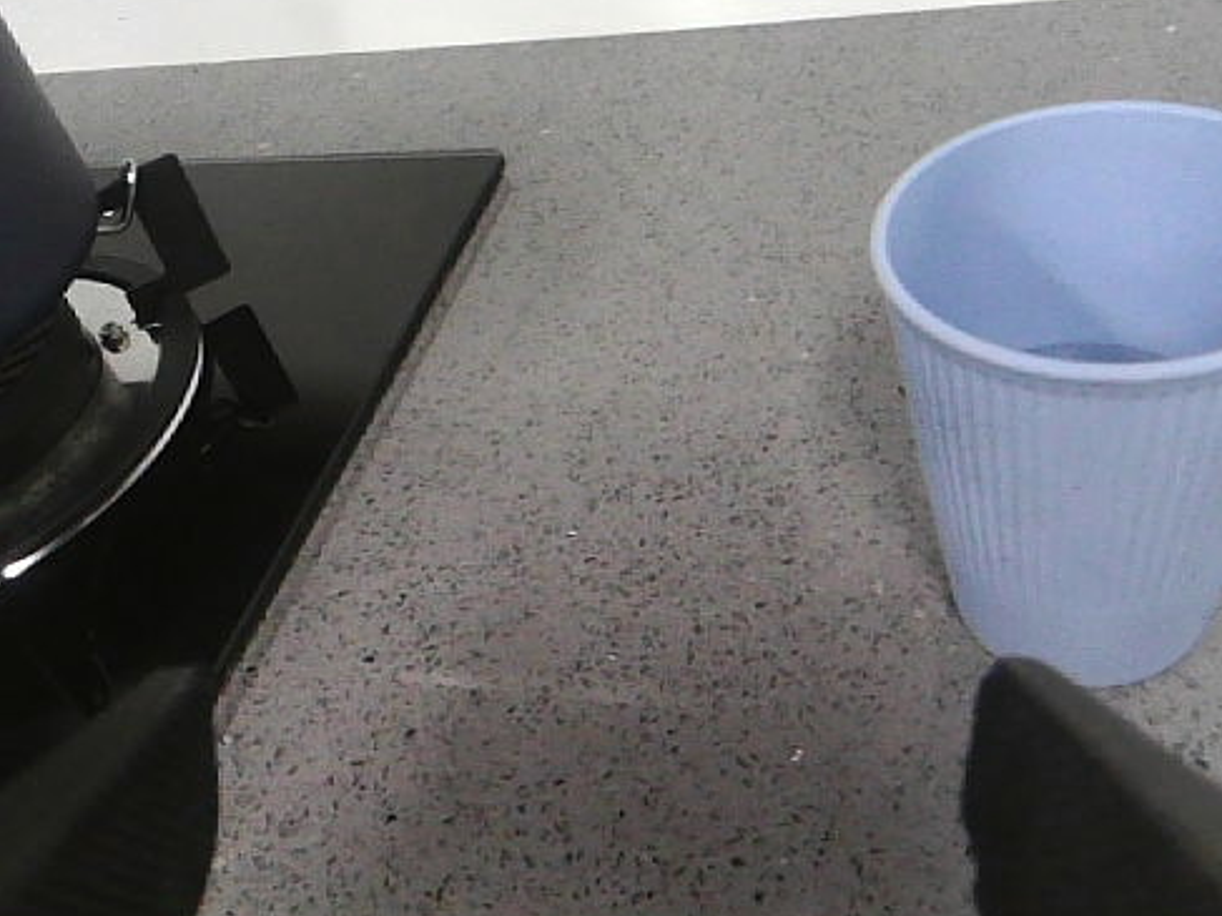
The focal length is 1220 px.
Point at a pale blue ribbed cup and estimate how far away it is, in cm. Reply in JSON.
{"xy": [1120, 279], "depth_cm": 26.8}
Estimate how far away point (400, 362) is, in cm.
41.7
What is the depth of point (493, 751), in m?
0.30
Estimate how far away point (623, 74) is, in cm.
53.1
